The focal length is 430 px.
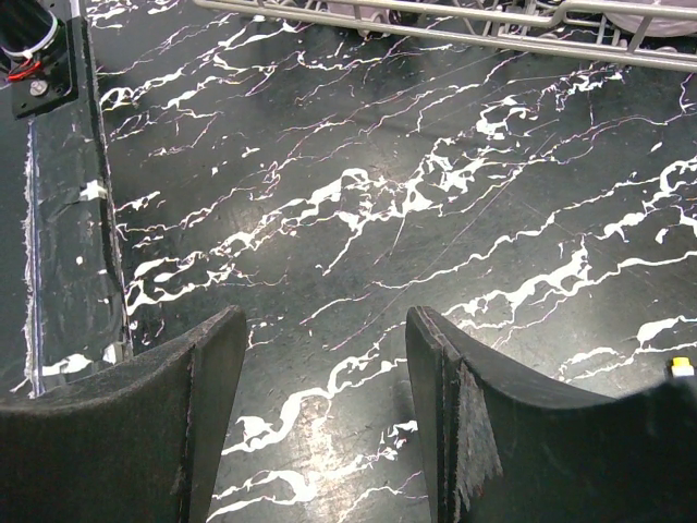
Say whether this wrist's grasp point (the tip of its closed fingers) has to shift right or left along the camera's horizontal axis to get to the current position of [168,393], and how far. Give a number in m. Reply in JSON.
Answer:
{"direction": "left", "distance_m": 0.027}

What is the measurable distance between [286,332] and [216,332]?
0.626 feet

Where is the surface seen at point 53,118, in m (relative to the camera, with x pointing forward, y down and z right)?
(0.434, -0.151, -0.302)

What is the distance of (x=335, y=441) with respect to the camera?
272mm

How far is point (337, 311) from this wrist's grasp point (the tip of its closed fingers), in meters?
0.154

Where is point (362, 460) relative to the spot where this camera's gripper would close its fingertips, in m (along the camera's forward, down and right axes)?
(0.116, 0.104, 0.016)

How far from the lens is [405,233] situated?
313 mm

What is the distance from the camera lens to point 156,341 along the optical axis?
32.0 cm

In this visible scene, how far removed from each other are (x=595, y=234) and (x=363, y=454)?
211 millimetres

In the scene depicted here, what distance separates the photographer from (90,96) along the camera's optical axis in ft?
1.415

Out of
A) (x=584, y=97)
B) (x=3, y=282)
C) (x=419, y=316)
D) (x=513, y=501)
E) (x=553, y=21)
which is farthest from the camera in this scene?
(x=3, y=282)

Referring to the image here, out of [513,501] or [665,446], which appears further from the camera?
[513,501]

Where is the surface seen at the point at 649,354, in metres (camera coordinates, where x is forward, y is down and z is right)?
(0.256, 0.054, 0.181)

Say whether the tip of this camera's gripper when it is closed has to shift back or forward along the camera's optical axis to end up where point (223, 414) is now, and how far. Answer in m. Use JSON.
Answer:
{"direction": "back", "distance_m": 0.024}

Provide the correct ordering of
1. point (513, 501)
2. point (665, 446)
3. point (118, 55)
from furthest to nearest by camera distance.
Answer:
point (118, 55) → point (513, 501) → point (665, 446)

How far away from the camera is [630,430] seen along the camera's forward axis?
44mm

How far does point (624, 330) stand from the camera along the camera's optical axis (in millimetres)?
263

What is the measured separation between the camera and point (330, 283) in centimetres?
31.0

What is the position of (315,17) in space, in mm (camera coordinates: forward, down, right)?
(325, -189, -26)

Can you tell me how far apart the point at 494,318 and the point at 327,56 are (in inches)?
10.84

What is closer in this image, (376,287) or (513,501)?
(513,501)

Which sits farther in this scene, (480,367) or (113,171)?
(113,171)

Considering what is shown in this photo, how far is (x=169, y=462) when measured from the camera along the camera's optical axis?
0.274 ft

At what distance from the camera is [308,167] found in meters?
0.349

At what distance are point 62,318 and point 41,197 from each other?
12.9cm

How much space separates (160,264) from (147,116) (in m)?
0.159

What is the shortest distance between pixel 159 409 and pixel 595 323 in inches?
10.56
